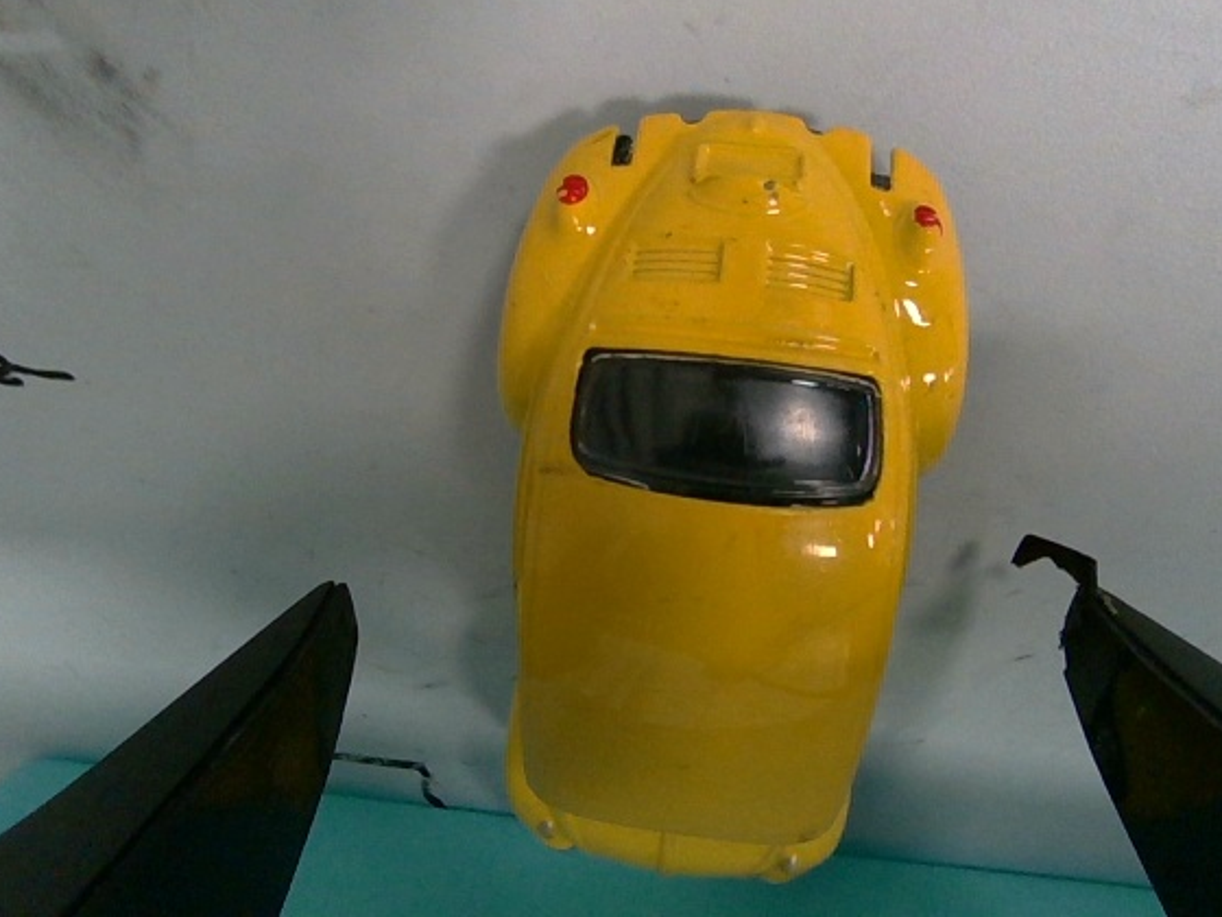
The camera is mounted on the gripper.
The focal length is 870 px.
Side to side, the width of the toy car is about 3.5 cm.
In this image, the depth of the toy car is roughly 7.4 cm.
